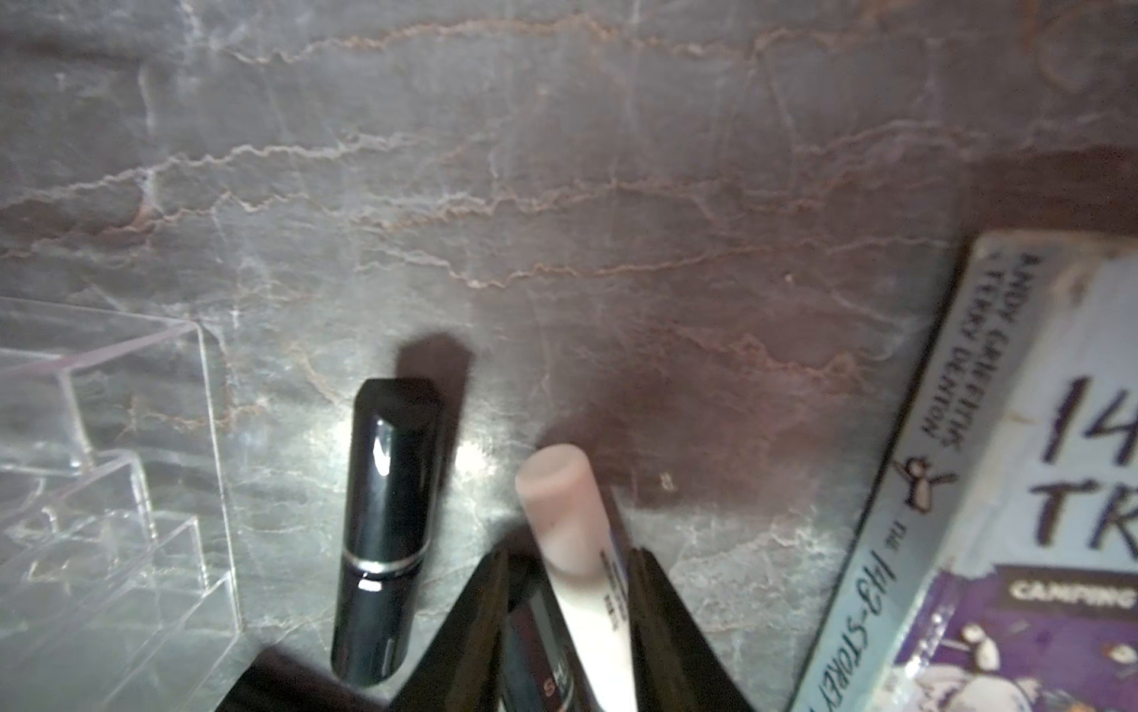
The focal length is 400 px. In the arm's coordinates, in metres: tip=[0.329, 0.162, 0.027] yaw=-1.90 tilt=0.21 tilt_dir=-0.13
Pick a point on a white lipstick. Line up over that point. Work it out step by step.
White lipstick: at (579, 555)
Spot straight below the gripper: (564, 575)
Error right in the picture ≈ 0.003 m
Error up in the picture ≈ 0.005 m
Picture right, in the arm's axes = (cos(yaw), sin(yaw)) = (cos(-1.90), sin(-1.90)) = (-0.323, -0.946)
Picture up, in the arm's axes = (-sin(yaw), cos(yaw)) = (0.946, -0.323)
Move = error right · picture right + error up · picture up = 0.003 · (-0.323, -0.946) + 0.005 · (0.946, -0.323) = (0.004, -0.004) m
Target = tip + move = (0.329, 0.162) + (0.004, -0.004) = (0.333, 0.158) m
Distance to move = √(0.004² + (-0.004)²) = 0.006 m
Lined up before the move (within 0.02 m)? 0.006 < 0.02, so yes
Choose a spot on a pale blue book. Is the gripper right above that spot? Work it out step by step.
Pale blue book: at (1016, 492)
Spot straight below the gripper: (564, 575)
Error right in the picture ≈ 0.092 m
Error up in the picture ≈ 0.026 m
Picture right, in the arm's axes = (cos(yaw), sin(yaw)) = (cos(-1.90), sin(-1.90)) = (-0.323, -0.946)
Picture up, in the arm's axes = (-sin(yaw), cos(yaw)) = (0.946, -0.323)
Move = error right · picture right + error up · picture up = 0.092 · (-0.323, -0.946) + 0.026 · (0.946, -0.323) = (-0.005, -0.095) m
Target = tip + move = (0.329, 0.162) + (-0.005, -0.095) = (0.324, 0.067) m
Distance to move = √((-0.005)² + (-0.095)²) = 0.095 m
Lined up (within 0.02 m)? 0.095 ≥ 0.02, so no
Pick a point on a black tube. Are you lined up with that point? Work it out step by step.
Black tube: at (542, 648)
Spot straight below the gripper: (564, 575)
Error right in the picture ≈ -0.006 m
Error up in the picture ≈ -0.024 m
Picture right, in the arm's axes = (cos(yaw), sin(yaw)) = (cos(-1.90), sin(-1.90)) = (-0.323, -0.946)
Picture up, in the arm's axes = (-sin(yaw), cos(yaw)) = (0.946, -0.323)
Move = error right · picture right + error up · picture up = -0.006 · (-0.323, -0.946) + (-0.024) · (0.946, -0.323) = (-0.021, 0.013) m
Target = tip + move = (0.329, 0.162) + (-0.021, 0.013) = (0.308, 0.175) m
Distance to move = √((-0.021)² + 0.013²) = 0.025 m
Lined up (within 0.02 m)? 0.025 ≥ 0.02, so no
